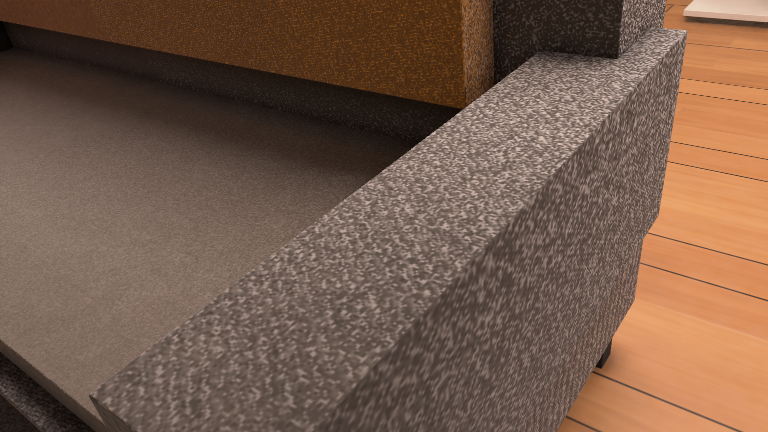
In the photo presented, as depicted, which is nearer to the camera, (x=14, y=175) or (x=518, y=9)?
(x=518, y=9)

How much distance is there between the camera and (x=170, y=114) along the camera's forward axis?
1371 millimetres

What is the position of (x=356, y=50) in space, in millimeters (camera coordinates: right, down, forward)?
(-43, -262, 984)

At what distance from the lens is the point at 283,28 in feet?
3.48

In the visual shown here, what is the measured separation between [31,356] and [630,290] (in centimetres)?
101.4

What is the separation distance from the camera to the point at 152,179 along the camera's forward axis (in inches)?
44.29

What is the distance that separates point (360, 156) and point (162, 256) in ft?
1.25

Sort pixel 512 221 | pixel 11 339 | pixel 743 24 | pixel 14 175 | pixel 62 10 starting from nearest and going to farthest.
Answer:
pixel 512 221
pixel 11 339
pixel 14 175
pixel 62 10
pixel 743 24

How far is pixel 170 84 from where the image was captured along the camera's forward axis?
1.53 meters

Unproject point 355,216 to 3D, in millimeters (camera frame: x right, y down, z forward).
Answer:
(-27, 0, 583)

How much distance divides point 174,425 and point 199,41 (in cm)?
97.7

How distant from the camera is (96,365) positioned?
0.74 m

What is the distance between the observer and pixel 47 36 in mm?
1804

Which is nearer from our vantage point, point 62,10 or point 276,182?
point 276,182

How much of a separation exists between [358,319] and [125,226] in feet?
2.19

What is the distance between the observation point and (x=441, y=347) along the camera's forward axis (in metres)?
0.50

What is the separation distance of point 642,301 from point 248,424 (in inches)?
48.73

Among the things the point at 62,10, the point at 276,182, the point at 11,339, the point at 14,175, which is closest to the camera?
the point at 11,339

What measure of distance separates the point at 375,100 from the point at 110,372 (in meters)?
0.64

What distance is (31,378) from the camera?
0.80 m

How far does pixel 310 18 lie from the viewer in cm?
100.9

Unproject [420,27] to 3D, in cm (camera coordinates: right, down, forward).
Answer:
(5.2, -26.9, 88.7)

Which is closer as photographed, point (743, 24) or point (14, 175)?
point (14, 175)
